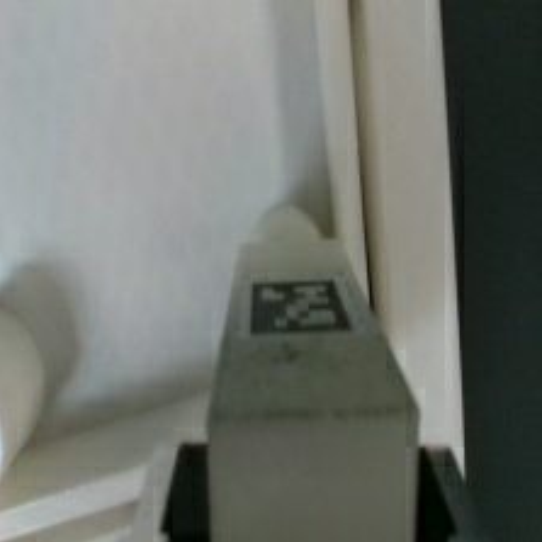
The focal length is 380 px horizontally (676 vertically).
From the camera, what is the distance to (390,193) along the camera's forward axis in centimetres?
11.6

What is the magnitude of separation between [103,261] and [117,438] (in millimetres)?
38

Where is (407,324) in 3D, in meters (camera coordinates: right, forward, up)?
(0.044, 0.123, -0.010)

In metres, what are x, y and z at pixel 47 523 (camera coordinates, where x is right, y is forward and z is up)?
(-0.077, 0.133, -0.049)

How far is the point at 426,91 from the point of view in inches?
4.38

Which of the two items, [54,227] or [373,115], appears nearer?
[373,115]

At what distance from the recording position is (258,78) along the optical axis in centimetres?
13.5

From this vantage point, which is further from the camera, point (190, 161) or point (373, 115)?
point (190, 161)

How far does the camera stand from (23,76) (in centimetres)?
13.3

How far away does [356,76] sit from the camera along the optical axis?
0.365 feet

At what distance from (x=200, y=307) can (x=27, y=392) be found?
6.5cm

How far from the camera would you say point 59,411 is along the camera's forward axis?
152 mm

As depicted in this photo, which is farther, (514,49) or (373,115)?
(514,49)

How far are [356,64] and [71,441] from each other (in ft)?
0.43

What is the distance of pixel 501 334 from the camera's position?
154 millimetres

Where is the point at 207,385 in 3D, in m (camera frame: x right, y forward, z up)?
(-0.025, 0.151, -0.025)

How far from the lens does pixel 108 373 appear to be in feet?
0.49

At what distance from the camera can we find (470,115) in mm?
140

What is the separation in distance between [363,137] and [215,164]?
0.176 feet

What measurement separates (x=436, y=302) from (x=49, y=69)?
13.6 cm

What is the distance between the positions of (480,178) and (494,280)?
0.02m
